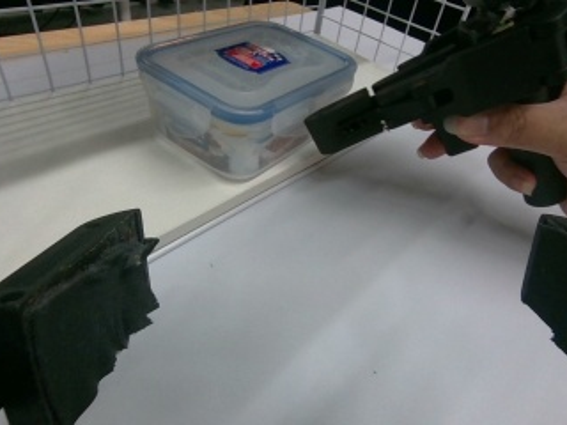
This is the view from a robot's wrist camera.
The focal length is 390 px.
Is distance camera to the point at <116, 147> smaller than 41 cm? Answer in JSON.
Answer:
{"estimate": true}
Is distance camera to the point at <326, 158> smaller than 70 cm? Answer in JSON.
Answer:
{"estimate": true}
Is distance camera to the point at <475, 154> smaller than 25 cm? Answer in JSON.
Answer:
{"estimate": false}
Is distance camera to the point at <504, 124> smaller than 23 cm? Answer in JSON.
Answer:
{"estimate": true}
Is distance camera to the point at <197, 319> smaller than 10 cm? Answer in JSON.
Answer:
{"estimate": false}
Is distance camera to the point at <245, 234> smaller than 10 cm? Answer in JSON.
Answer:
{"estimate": false}
